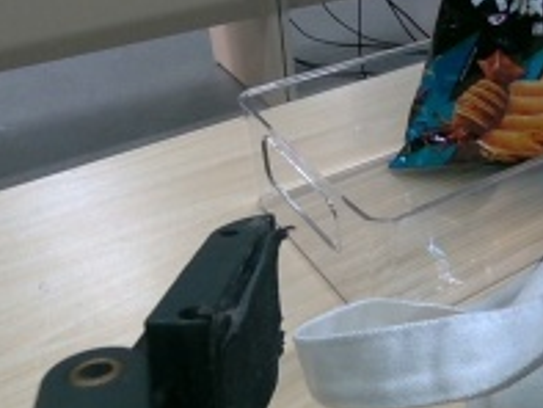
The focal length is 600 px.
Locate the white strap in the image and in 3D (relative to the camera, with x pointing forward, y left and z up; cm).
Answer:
(428,345), at (14.8, -4.0, -3.6)

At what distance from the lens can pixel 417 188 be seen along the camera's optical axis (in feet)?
1.312

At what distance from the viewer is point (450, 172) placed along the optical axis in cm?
41.2

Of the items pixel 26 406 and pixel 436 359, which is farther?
pixel 26 406

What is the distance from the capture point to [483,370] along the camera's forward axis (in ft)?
0.462

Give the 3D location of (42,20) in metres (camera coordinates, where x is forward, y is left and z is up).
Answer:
(1.405, 0.482, 0.395)

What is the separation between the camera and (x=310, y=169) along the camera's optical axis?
298 mm

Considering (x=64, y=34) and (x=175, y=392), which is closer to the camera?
(x=175, y=392)

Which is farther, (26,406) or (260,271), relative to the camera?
(26,406)

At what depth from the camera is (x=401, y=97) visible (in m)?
0.419

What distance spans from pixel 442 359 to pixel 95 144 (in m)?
1.758

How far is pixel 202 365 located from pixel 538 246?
0.310 m

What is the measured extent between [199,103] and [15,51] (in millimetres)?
651

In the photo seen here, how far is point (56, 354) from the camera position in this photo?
31.9cm

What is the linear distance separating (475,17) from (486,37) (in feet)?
0.043

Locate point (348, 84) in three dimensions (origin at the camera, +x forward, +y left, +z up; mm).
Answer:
(399, -52, 80)

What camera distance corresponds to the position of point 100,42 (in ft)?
4.882

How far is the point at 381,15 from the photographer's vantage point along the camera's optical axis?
194.8 centimetres
